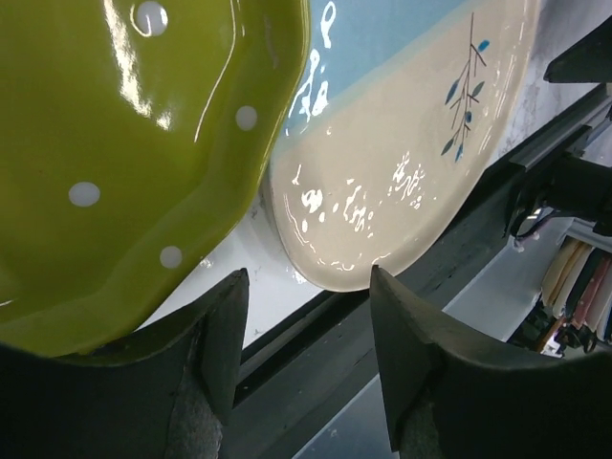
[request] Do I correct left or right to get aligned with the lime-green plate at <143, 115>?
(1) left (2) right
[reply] 1
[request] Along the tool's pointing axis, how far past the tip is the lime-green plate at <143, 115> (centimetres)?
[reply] 0.8 centimetres
